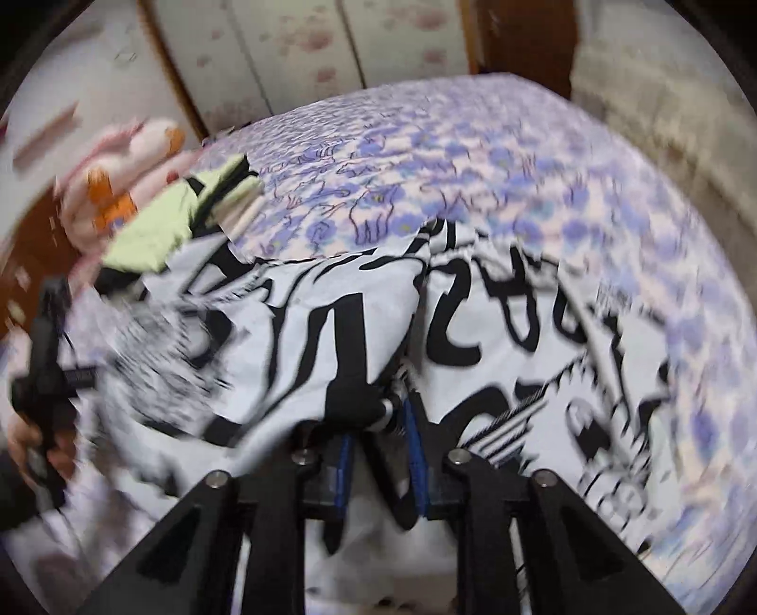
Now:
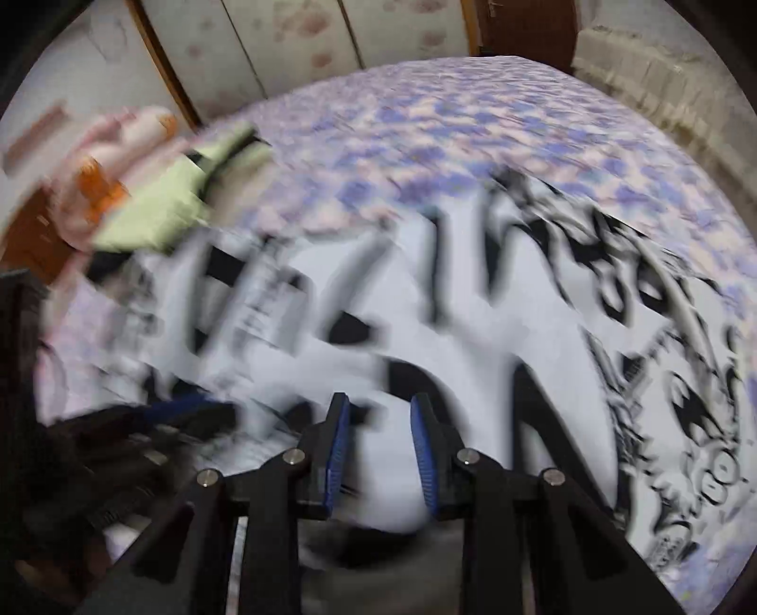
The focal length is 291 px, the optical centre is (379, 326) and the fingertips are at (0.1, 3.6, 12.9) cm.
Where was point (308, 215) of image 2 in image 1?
[279, 248]
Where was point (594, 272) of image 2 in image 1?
[505, 306]
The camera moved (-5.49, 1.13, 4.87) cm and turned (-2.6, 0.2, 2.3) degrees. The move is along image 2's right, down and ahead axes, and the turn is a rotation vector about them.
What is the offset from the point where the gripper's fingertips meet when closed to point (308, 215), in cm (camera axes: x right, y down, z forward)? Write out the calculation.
Same point in image 1: (279, 248)
Lens distortion: too large to triangulate
Depth by eye ≈ 29.2 cm
Right of the camera ≈ -7.8 cm
Down from the camera ≈ -12.1 cm
From the fingertips = (right, down, depth) − fingertips = (-7.8, -12.1, 29.2) − (0.1, 3.6, 12.9) = (-7.9, -15.7, 16.3) cm
Would closing now pinch that exact spot? no
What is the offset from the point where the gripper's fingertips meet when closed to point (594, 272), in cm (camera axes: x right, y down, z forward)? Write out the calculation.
Same point in image 1: (505, 306)
Lens distortion: too large to triangulate
Depth by eye ≈ 16.4 cm
Right of the camera ≈ 15.4 cm
Down from the camera ≈ -3.9 cm
From the fingertips = (right, down, depth) − fingertips = (15.4, -3.9, 16.4) − (0.1, 3.6, 12.9) = (15.3, -7.5, 3.5) cm
Would closing now pinch that exact spot? no
